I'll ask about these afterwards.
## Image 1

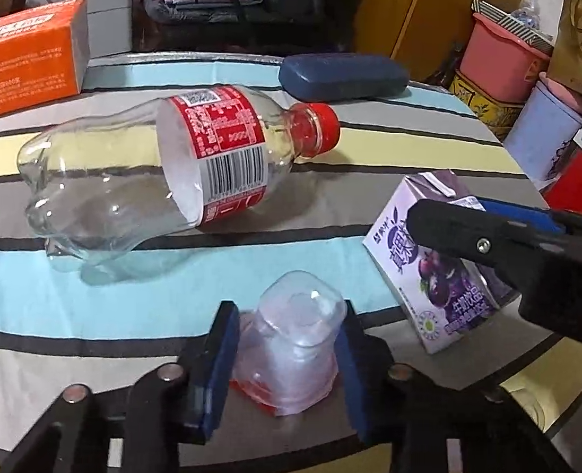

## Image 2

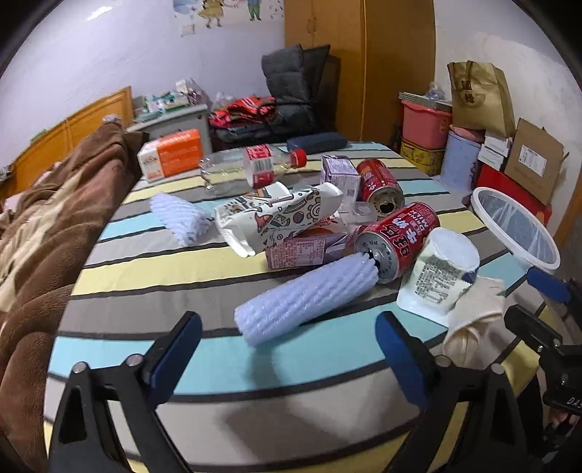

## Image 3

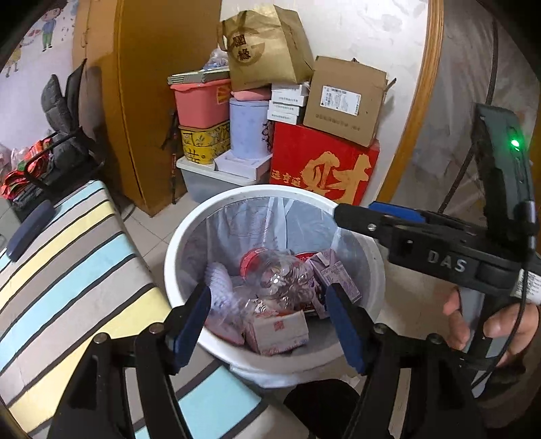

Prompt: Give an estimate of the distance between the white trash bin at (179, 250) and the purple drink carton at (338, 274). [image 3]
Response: Just about 18 cm.

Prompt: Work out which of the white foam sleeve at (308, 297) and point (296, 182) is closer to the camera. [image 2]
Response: It's the white foam sleeve at (308, 297).

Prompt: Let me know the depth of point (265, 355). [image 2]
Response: Depth: 14 cm.

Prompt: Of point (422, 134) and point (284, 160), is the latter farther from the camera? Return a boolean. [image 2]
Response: False

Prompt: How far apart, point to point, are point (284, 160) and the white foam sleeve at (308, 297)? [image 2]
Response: Best guess: 23 cm.

